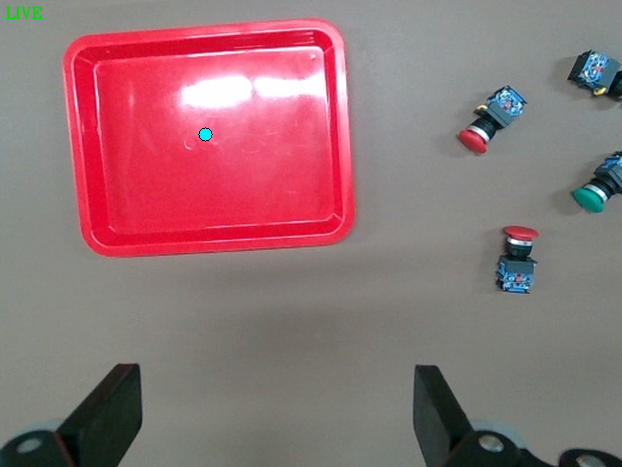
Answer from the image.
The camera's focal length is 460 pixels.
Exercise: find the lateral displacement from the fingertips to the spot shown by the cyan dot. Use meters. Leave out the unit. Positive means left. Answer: 0.116
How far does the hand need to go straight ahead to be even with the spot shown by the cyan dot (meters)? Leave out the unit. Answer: 0.415
